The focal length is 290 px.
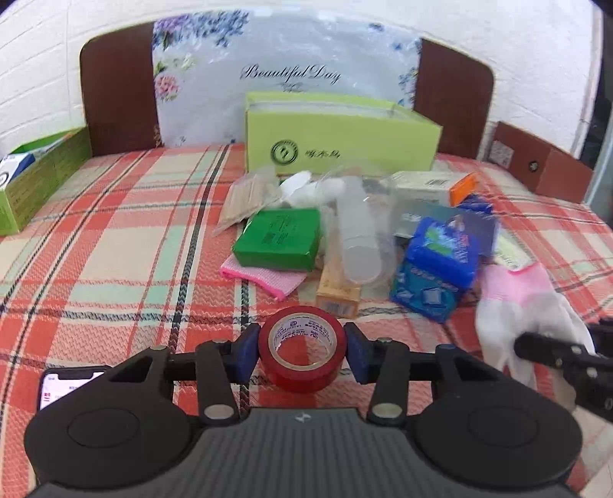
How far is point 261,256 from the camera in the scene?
0.710ft

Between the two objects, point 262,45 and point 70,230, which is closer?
point 70,230

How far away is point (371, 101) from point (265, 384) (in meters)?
0.493

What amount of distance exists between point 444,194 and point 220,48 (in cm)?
41.6

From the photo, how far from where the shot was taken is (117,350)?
160mm

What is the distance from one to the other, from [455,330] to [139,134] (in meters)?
0.573

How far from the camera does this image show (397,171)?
393 millimetres

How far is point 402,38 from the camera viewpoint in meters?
0.386

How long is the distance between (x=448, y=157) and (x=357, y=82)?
0.240m

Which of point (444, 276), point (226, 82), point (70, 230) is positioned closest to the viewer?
point (444, 276)

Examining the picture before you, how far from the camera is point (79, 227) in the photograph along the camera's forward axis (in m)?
0.258

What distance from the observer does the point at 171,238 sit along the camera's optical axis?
25.9 centimetres

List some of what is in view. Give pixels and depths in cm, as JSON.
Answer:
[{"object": "plaid bed", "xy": [115, 238], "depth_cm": 25.1}, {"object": "red tape roll", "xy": [302, 354], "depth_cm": 16.9}, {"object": "green box", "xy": [337, 134], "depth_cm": 33.8}]

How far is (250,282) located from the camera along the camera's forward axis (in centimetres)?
22.7

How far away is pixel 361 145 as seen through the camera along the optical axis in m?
0.354

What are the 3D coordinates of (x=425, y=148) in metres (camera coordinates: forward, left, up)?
(0.371, -0.180, 0.163)

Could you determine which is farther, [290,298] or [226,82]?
[226,82]

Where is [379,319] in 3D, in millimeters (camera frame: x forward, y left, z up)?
(204, -57, -45)
